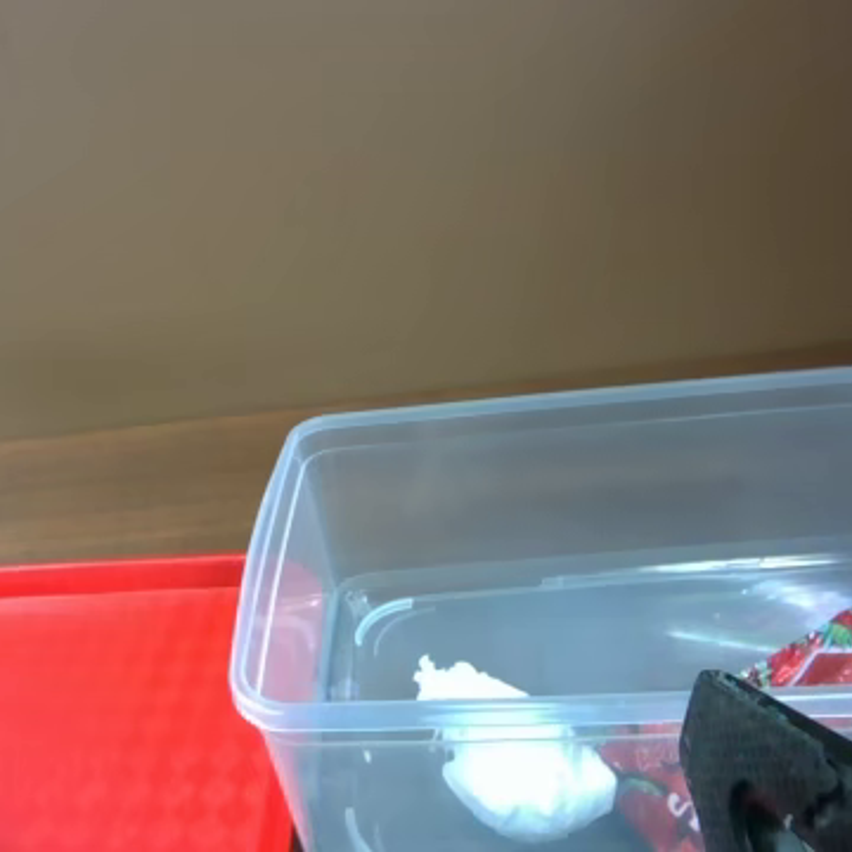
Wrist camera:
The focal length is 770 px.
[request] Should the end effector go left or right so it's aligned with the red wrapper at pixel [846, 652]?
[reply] right
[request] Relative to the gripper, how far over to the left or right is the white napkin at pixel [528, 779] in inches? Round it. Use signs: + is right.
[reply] 3
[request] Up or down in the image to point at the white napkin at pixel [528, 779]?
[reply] down
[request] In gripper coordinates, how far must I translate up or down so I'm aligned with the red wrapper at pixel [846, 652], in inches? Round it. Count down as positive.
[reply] 5
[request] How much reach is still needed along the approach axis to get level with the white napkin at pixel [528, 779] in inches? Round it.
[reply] 4
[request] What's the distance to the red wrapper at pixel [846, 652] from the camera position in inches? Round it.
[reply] 12
